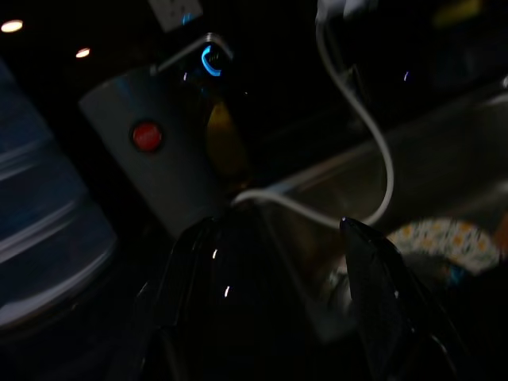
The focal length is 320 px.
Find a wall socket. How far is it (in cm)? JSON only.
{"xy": [173, 13], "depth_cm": 58.6}
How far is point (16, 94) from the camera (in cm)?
49.0
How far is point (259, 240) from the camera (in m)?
0.410
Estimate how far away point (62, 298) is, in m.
0.468
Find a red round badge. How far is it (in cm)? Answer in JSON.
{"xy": [147, 135], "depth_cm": 43.1}
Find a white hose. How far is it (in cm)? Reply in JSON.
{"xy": [302, 209], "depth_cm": 54.5}
